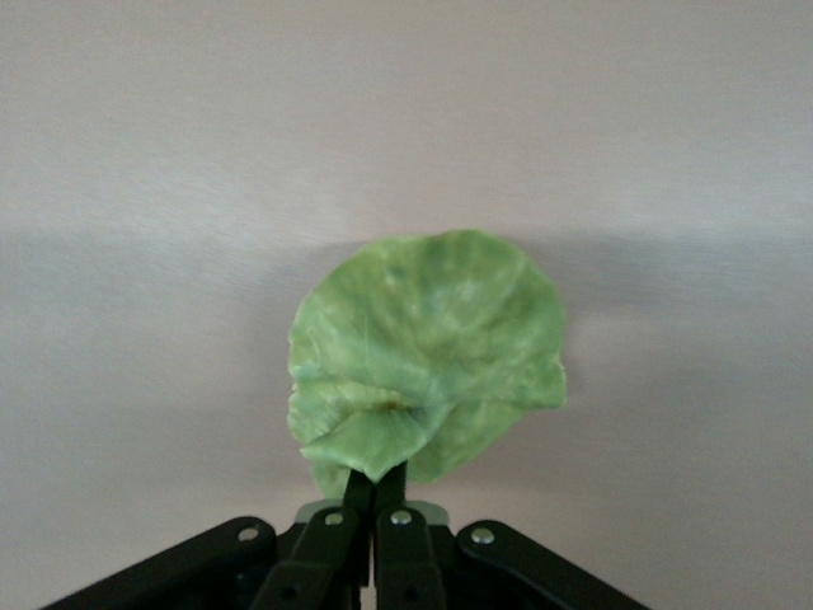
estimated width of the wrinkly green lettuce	3.5 inches
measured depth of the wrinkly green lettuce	5.9 inches
